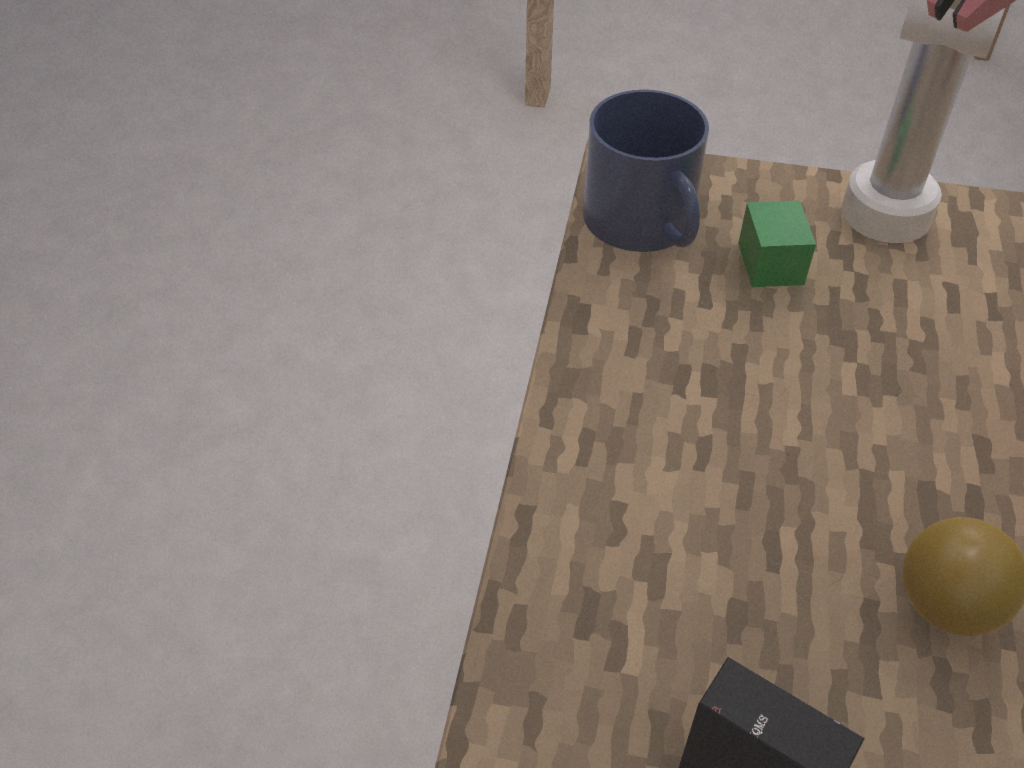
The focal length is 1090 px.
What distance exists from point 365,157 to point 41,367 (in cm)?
73.5

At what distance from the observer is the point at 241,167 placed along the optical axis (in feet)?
6.961

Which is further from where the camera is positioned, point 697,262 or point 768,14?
point 768,14

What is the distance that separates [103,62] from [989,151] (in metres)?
1.856

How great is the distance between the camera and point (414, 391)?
1745 millimetres

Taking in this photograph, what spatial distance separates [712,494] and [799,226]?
23.5cm

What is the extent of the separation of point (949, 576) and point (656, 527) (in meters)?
0.173

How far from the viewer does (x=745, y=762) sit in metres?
0.526

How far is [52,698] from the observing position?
1.397m

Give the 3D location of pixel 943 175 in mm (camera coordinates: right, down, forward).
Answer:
(838, -405, 2123)

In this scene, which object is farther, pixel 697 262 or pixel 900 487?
pixel 697 262

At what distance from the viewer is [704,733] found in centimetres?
53.2

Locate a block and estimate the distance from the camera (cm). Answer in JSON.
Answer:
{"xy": [776, 243], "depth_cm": 80.0}

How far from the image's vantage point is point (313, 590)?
59.21 inches

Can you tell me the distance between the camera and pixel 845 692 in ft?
2.009

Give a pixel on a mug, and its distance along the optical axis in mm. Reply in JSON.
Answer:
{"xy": [644, 186], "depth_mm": 806}

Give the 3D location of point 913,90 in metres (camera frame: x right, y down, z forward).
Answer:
(0.286, -0.209, 0.779)

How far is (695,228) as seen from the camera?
2.615 feet
